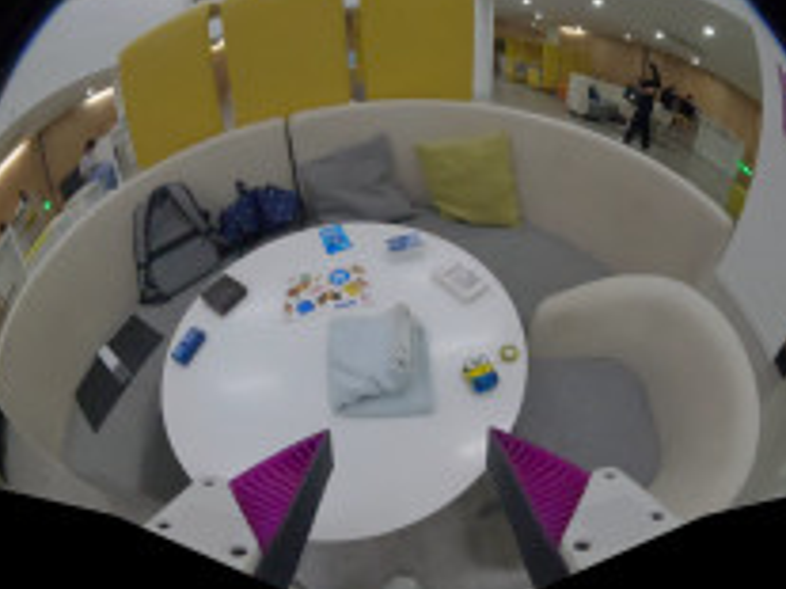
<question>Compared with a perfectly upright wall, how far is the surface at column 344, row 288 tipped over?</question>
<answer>89°</answer>
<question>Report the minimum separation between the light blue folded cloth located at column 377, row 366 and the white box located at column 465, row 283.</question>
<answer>12 cm</answer>
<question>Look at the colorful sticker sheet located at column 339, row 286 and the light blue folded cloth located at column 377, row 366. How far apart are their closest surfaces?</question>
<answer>5 cm</answer>
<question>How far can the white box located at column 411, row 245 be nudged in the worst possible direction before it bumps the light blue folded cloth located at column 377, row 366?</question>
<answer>19 cm</answer>
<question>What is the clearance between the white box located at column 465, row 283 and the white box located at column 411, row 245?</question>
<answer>8 cm</answer>
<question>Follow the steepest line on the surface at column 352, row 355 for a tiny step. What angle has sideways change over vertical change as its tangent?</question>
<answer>89°</answer>
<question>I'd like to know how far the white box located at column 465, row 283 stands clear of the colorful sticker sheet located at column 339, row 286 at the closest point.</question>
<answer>15 cm</answer>
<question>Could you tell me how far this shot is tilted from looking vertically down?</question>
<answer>46°</answer>
